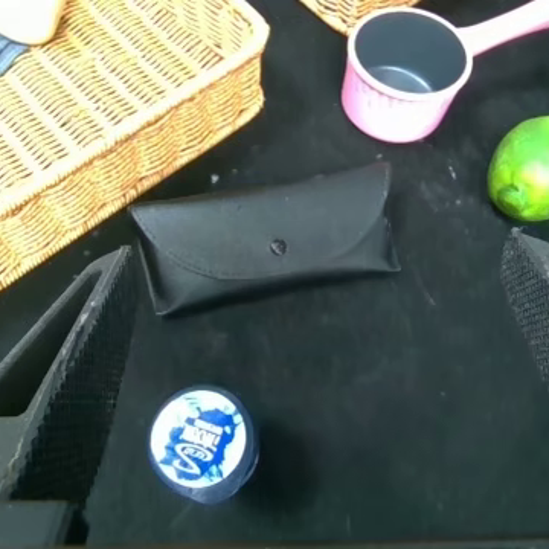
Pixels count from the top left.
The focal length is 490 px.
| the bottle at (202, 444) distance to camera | 0.21 m. |
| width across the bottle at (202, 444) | 0.05 m. |
